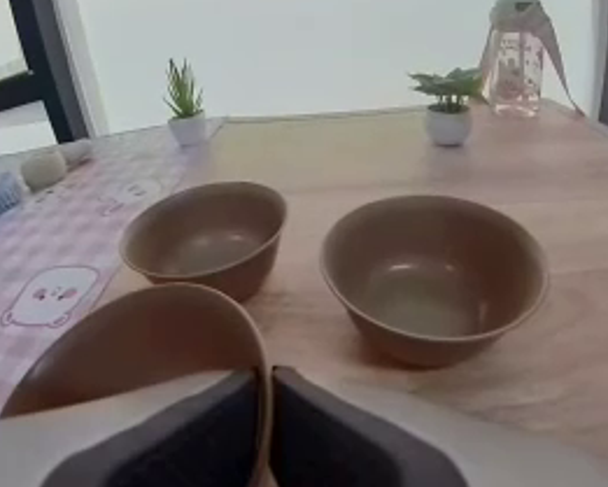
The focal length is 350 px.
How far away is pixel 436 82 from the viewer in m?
0.390

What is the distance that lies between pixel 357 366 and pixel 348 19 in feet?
2.888

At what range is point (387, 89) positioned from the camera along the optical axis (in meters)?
0.889

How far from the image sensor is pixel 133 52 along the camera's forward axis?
34.42 inches

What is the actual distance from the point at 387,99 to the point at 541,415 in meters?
0.900

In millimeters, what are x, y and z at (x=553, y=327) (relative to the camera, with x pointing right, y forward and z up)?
(145, 185, -51)

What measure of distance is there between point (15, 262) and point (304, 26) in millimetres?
837

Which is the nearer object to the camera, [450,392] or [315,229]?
[450,392]

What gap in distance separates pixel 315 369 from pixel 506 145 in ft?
1.245

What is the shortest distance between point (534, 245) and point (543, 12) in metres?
0.439

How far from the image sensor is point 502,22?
426 mm

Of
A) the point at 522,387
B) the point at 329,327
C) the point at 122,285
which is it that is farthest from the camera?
the point at 122,285

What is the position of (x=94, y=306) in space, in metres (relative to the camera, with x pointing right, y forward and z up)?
(-0.157, 0.240, -0.051)

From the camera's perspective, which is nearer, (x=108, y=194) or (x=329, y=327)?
(x=329, y=327)

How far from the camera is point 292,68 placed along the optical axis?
0.874 metres

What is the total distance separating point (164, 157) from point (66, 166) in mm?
200

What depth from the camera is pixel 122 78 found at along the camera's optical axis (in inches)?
36.38

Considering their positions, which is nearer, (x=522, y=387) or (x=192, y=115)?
(x=522, y=387)

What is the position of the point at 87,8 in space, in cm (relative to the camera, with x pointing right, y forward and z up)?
(-64.8, 79.6, 70.3)

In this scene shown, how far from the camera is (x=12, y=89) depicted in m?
0.883

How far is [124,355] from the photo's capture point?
14.0cm

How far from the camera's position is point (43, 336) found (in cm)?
21.6

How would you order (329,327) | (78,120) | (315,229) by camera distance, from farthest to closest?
(78,120) → (315,229) → (329,327)
